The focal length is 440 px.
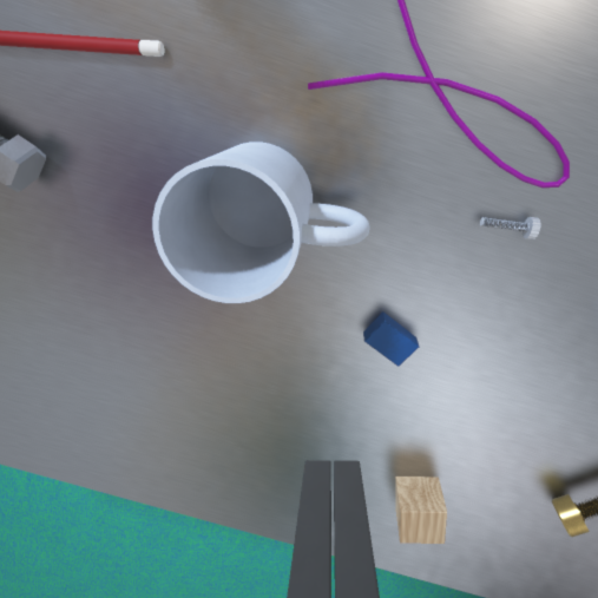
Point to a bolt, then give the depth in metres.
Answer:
[525,227], 0.282 metres

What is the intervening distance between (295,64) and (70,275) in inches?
8.89

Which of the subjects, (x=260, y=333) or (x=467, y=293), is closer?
(x=467, y=293)

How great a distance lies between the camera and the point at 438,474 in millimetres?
387

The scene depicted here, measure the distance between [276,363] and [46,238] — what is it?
0.20 m

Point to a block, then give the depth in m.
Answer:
(391, 339), 0.318 m

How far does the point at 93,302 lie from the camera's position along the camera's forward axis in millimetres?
348

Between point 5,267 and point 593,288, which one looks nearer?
point 593,288

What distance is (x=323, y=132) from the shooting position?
0.28m

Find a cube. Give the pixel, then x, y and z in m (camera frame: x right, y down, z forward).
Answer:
(420,510), at (0.100, 0.173, 0.358)

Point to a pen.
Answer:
(72, 43)

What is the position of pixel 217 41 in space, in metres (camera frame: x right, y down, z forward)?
(-0.049, -0.155, 0.264)

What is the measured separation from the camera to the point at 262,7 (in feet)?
0.83

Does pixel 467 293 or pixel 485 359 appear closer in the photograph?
pixel 467 293

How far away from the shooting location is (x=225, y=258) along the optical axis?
10.95 inches

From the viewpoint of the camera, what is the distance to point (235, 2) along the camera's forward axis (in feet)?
0.84

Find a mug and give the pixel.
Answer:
[243, 222]

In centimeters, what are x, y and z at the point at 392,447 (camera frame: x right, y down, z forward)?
(8.1, 12.9, 37.9)

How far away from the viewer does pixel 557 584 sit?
0.43 meters

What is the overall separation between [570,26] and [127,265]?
0.32m

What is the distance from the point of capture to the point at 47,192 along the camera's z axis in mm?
314

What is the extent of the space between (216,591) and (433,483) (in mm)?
1505
